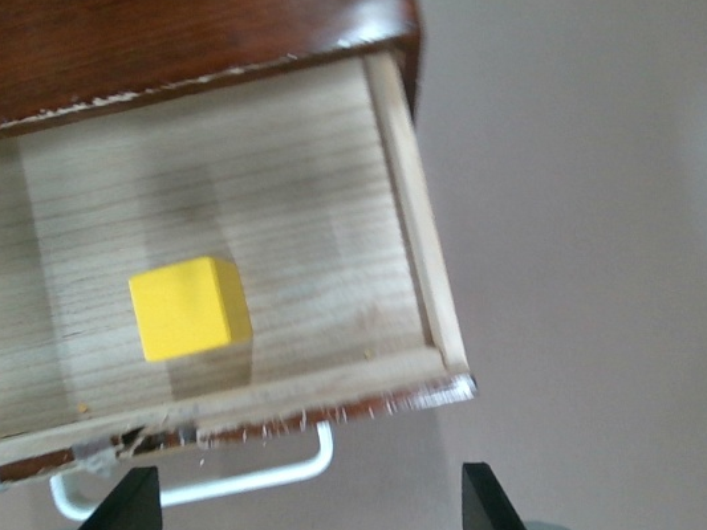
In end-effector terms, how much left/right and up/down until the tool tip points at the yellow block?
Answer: 0.071m to the left, 0.037m up
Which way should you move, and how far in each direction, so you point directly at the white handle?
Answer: 0.148m to the left, 0.079m down
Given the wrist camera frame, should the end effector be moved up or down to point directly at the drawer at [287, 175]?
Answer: up
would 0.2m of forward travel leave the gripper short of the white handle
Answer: no
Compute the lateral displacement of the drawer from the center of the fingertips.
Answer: 0.024m to the left
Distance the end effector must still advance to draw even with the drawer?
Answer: 0.171m
